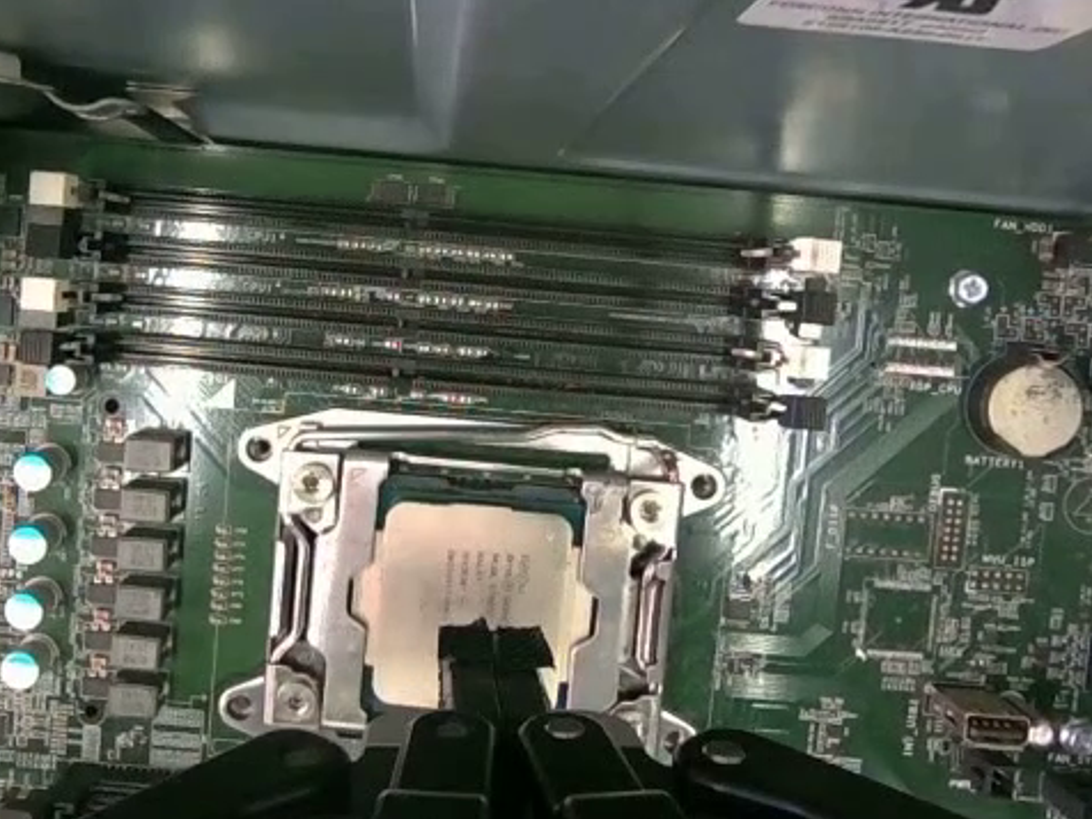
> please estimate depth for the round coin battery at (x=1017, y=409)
18.9 cm.
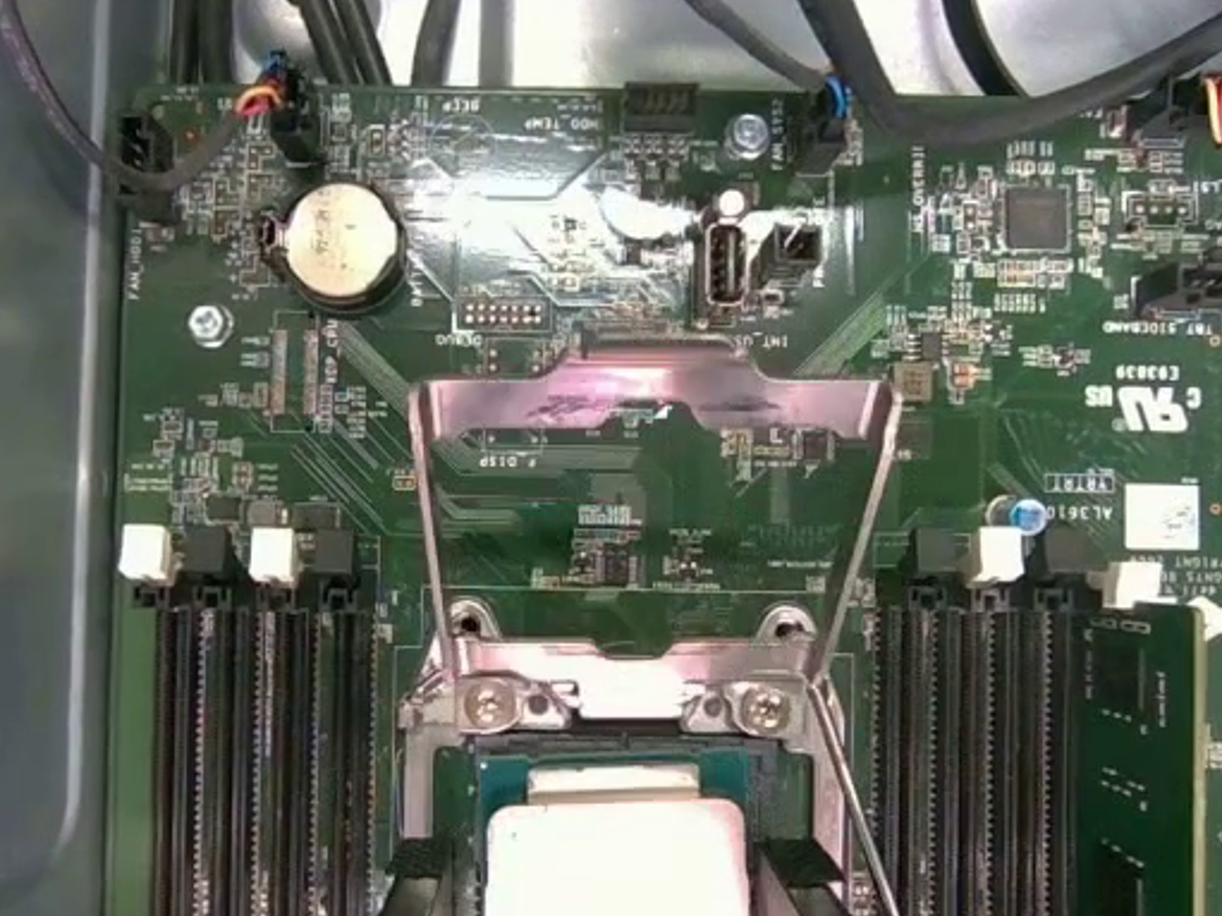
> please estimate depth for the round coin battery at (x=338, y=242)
16.3 cm.
